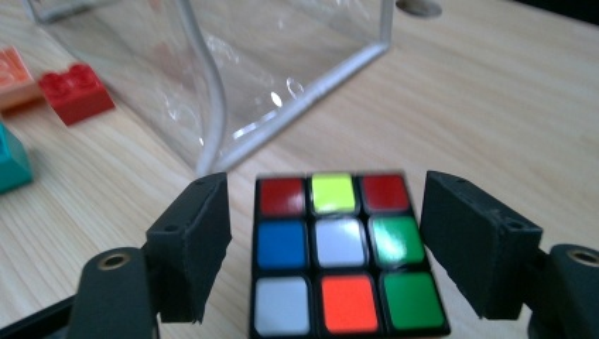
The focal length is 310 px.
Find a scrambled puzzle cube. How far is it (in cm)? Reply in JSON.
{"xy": [338, 249], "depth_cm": 10.2}
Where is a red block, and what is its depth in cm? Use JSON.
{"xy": [74, 88], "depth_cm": 19.5}
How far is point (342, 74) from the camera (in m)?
0.245
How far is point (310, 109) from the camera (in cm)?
21.9
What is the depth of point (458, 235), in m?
0.078
